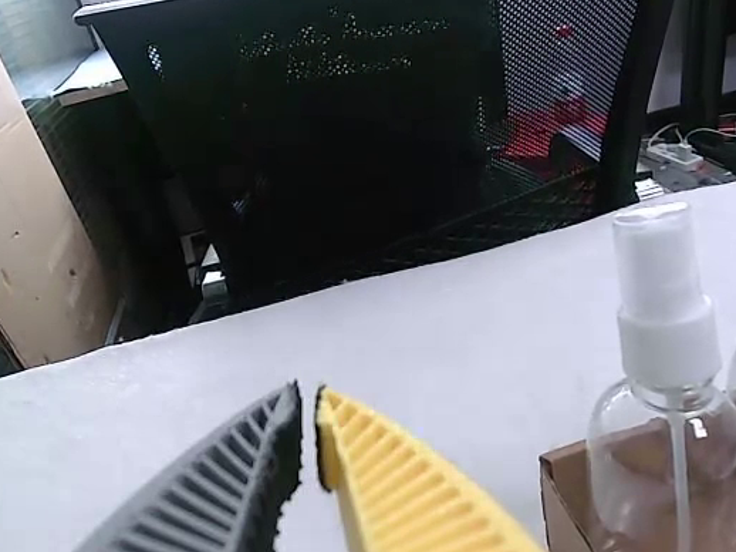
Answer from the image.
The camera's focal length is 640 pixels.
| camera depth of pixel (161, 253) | 1539mm. |
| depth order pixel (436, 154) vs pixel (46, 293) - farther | Pixel (46, 293). |
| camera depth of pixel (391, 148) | 565mm. |
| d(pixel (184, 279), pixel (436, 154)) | 1109mm. |
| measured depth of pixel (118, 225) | 1348mm. |
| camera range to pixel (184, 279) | 1554mm. |
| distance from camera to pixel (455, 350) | 365mm. |
